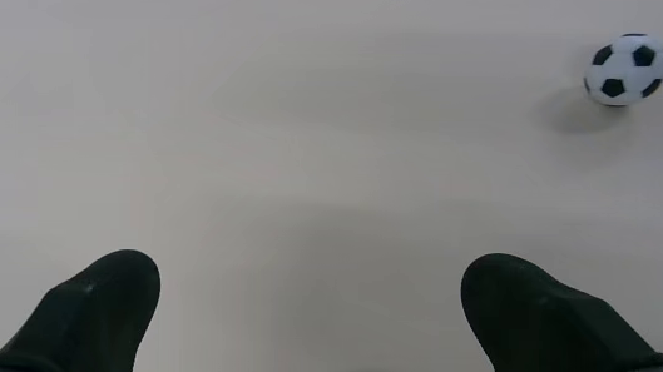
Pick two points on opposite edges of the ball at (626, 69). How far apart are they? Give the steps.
Real size: about 2.1 cm
Endpoints: (609, 43), (645, 98)
Size in pixels = sqrt((645 - 609)^2 + (98 - 43)^2) = 66 px
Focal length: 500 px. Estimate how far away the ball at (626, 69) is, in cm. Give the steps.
Depth = focal length * real size / size in pixels = 500 * 2.1 / 66 = 15.9 cm
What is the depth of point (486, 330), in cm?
9.5
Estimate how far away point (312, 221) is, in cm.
14.9
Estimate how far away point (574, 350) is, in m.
0.070
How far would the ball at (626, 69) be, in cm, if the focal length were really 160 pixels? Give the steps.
Depth = focal length * real size / size in pixels = 160 * 2.1 / 66 = 5.1 cm
